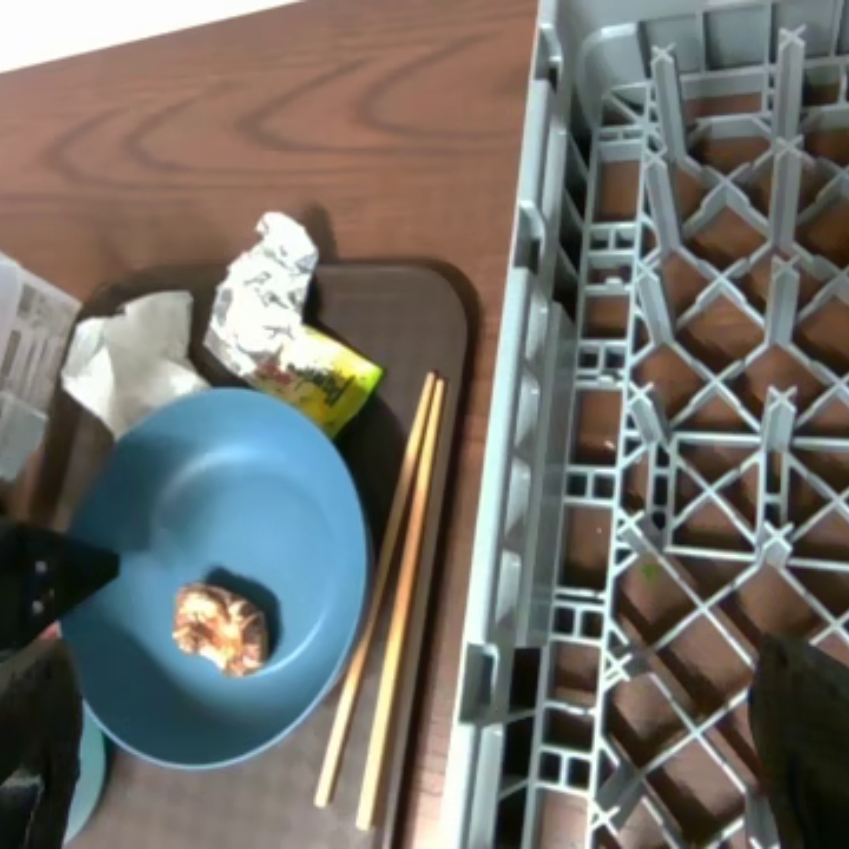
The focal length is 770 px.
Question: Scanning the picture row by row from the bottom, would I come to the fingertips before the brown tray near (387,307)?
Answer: yes

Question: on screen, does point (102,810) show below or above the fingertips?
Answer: below

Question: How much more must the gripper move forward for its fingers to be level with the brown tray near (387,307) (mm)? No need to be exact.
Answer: 379 millimeters

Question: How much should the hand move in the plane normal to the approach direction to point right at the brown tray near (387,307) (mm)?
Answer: left: 25 millimeters, down: 60 millimeters

